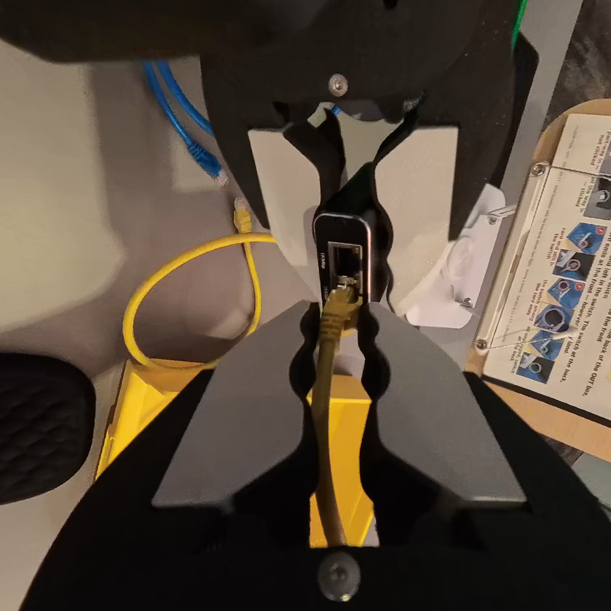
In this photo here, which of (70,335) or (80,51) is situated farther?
(70,335)

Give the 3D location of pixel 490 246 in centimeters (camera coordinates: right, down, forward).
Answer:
(30.9, -9.2, 55.7)

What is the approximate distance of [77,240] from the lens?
0.306 meters

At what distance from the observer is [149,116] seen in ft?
1.014

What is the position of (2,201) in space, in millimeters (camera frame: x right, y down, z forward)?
(-206, -70, 281)

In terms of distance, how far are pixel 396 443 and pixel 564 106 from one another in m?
2.379

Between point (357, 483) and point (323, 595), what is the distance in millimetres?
453

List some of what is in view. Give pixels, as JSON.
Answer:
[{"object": "yellow cord", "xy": [322, 408]}]

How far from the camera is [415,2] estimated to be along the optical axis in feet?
0.290

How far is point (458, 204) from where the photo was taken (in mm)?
120

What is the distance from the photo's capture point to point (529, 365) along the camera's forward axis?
36.3 cm

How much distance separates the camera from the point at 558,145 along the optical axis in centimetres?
35.0

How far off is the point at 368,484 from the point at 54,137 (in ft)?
1.060

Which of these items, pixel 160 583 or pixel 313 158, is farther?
pixel 313 158

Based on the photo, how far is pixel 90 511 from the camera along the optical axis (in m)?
0.065

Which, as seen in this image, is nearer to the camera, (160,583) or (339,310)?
(160,583)

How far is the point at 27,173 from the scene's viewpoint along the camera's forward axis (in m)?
0.284

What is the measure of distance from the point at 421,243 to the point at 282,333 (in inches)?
2.58
